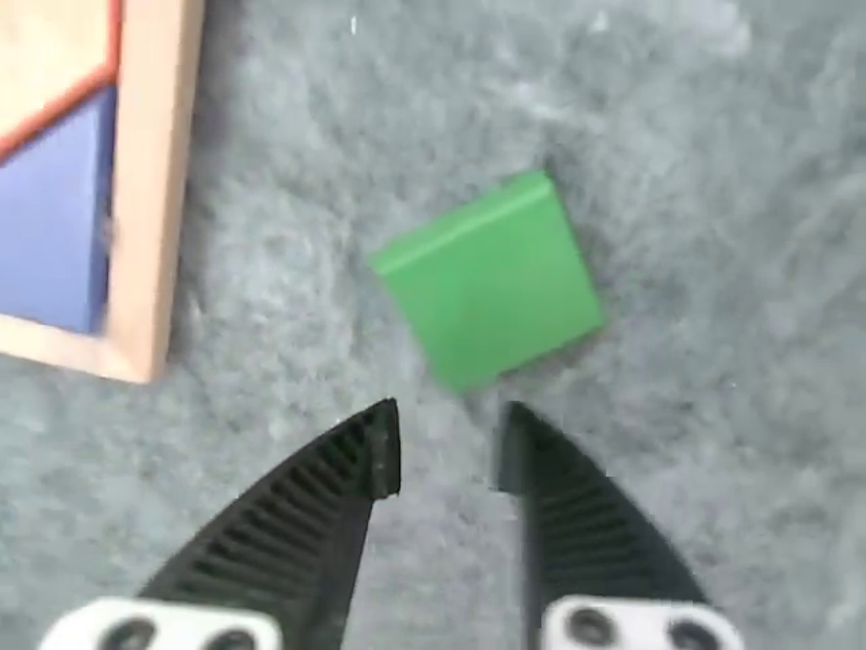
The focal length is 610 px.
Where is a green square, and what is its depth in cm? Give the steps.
Pixel: (489, 283)
Edges: (413, 327), (575, 243)
Apparent size = √((575 − 413)² + (327 − 243)²) = 182 px
Real size ≈ 3.8 cm
Distance from the camera = focal length × real size / apparent size = 610 × 3.8 / 182 = 12.7 cm
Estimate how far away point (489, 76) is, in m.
0.12
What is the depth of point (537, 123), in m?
0.12
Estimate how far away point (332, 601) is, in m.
0.09
